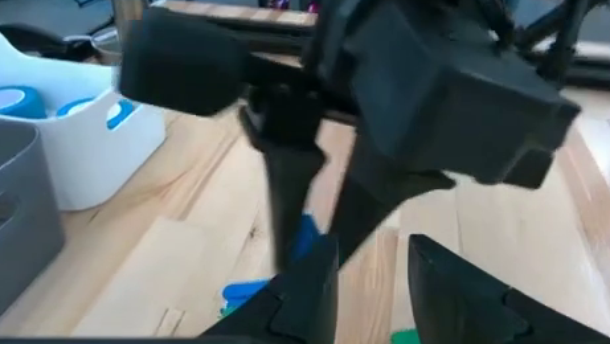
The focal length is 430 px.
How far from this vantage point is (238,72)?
5.85 inches

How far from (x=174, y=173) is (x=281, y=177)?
210 mm

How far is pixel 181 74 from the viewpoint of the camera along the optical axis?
0.462 ft

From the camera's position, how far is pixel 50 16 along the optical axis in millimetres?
3140

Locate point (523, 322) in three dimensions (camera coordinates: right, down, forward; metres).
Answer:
(0.032, 0.022, 0.061)

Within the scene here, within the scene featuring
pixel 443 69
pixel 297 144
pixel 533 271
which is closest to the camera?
pixel 443 69

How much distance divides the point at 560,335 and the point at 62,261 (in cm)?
29.9

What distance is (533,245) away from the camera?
11.55 inches

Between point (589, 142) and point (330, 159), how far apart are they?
0.851ft

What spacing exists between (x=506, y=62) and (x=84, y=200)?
300mm

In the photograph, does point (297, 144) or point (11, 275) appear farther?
point (11, 275)

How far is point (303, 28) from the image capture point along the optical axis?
594mm

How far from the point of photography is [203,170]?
0.36 metres

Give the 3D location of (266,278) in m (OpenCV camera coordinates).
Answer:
(-0.024, 0.067, 0.273)

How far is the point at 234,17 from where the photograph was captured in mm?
628

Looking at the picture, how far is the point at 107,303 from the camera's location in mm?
259

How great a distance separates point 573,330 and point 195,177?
0.33m

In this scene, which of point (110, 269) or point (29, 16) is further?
point (29, 16)

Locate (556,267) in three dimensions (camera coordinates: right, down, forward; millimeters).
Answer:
(170, 65, 276)

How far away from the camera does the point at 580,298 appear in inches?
10.09

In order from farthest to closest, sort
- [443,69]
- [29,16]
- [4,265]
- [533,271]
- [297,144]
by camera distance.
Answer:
[29,16]
[533,271]
[4,265]
[297,144]
[443,69]

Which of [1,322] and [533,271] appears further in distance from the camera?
[533,271]

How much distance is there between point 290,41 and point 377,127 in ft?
1.55
